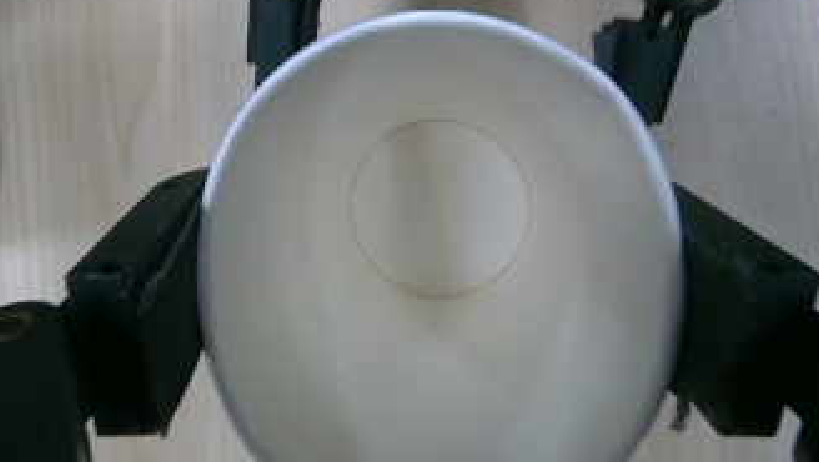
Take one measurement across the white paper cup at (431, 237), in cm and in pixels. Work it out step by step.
Actual size ≈ 6.8 cm
Opposite edges: (201, 237), (677, 237)
Apparent size = 677 - 201 = 476 px
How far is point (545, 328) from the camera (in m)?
0.094
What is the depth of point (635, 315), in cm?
8.0
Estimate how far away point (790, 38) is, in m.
0.178
